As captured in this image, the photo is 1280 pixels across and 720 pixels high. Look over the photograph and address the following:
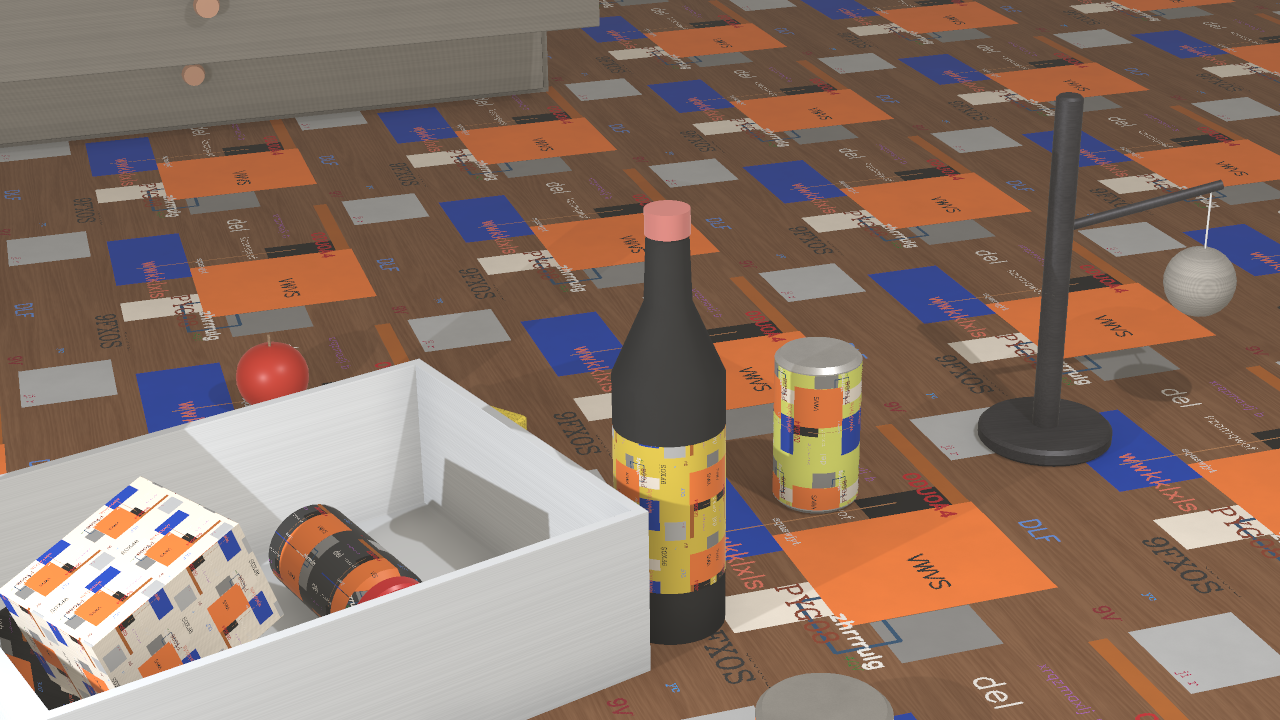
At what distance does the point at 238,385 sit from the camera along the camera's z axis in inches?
66.63

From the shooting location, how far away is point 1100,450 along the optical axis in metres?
1.602

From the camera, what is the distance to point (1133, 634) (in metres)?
1.365

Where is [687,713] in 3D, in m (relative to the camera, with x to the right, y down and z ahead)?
(0.031, 0.227, 1.286)

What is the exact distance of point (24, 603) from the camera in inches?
45.60

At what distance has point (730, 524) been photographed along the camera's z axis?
4.970ft

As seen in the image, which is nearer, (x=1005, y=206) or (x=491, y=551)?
(x=491, y=551)

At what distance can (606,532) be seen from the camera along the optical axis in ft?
4.163

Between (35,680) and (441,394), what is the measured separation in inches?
14.17

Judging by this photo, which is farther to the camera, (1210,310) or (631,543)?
(1210,310)

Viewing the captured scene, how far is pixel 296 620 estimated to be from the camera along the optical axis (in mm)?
1391

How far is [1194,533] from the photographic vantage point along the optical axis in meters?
1.492

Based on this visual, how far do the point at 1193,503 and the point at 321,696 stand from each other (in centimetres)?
71.3

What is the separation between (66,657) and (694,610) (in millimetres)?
417

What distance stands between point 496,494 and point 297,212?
2.670ft

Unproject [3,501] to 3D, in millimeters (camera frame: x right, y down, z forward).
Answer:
(-427, 95, 1343)

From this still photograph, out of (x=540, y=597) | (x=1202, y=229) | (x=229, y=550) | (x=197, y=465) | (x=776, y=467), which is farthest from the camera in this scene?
(x=1202, y=229)
